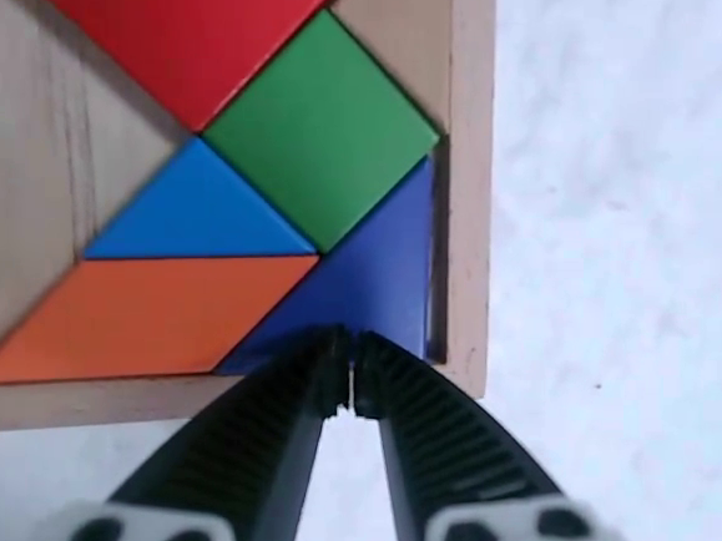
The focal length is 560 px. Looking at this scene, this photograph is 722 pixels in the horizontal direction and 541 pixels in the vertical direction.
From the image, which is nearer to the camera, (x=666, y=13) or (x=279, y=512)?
(x=279, y=512)

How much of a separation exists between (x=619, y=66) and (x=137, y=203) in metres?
0.110

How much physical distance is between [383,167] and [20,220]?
0.074m

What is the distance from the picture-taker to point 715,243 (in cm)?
13.6

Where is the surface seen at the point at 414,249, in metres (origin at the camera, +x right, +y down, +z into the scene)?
(0.012, -0.004, 0.122)

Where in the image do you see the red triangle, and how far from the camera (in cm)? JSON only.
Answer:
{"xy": [190, 43], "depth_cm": 10.7}

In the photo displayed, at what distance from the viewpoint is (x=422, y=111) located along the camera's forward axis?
0.116 m

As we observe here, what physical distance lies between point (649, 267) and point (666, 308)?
0.012 metres

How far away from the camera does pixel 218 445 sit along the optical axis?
0.302 feet

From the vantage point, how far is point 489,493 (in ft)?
0.273

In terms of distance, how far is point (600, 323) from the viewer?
13.5 cm

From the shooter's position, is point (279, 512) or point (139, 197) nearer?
point (279, 512)

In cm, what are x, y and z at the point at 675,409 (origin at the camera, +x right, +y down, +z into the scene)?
(7.9, 3.5, 14.0)

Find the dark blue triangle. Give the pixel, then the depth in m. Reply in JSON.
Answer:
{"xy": [372, 284], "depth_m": 0.122}

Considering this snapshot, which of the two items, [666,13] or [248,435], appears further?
[666,13]

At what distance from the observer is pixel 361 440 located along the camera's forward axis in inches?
5.23

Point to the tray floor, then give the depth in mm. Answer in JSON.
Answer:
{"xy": [29, 178], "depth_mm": 116}

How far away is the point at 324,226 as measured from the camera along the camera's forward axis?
4.62 inches

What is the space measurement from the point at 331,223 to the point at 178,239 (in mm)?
31

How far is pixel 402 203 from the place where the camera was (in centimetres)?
11.9
